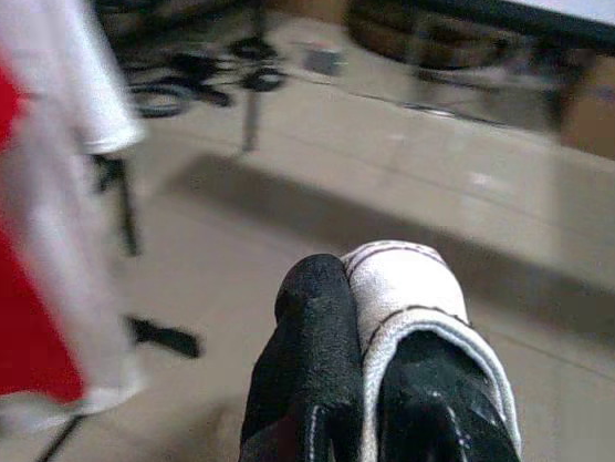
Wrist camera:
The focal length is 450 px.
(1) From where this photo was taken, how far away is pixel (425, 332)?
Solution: Pixel (425, 332) sits about 6.6 cm away.
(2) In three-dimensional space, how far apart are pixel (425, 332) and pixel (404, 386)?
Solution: About 1.0 cm, straight-line.
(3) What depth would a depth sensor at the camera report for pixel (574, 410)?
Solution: 85.2 cm or so.
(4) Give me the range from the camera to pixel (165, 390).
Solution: The camera is 84.0 cm from pixel (165, 390).
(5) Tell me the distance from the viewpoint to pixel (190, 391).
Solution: I'd say 84.0 cm.
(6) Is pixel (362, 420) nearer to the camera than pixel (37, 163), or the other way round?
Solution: Pixel (362, 420) is closer.
